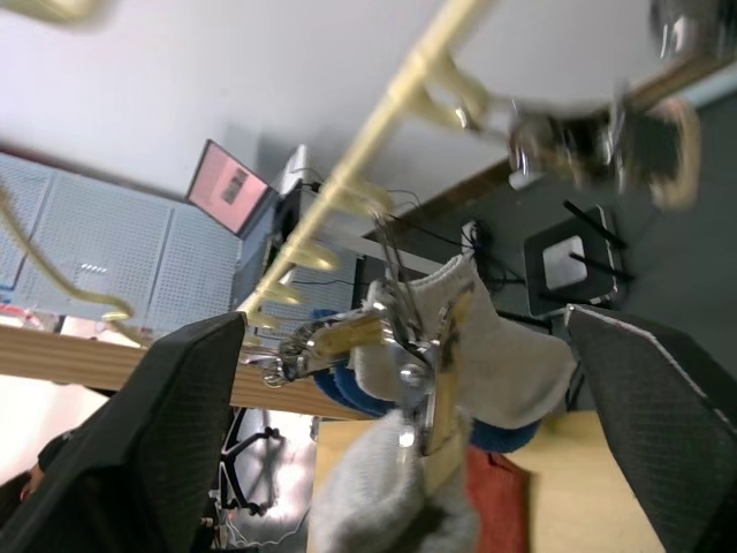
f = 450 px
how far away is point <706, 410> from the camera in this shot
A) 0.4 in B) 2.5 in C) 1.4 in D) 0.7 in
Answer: B) 2.5 in
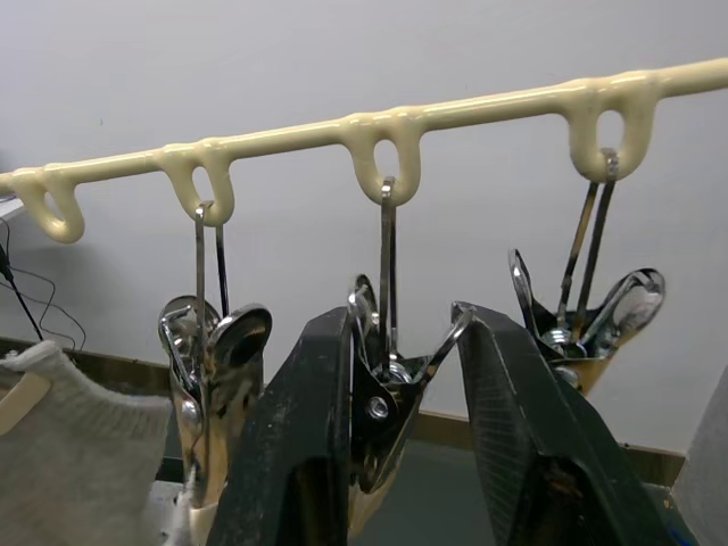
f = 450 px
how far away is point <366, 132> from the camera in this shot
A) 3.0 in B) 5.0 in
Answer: B) 5.0 in
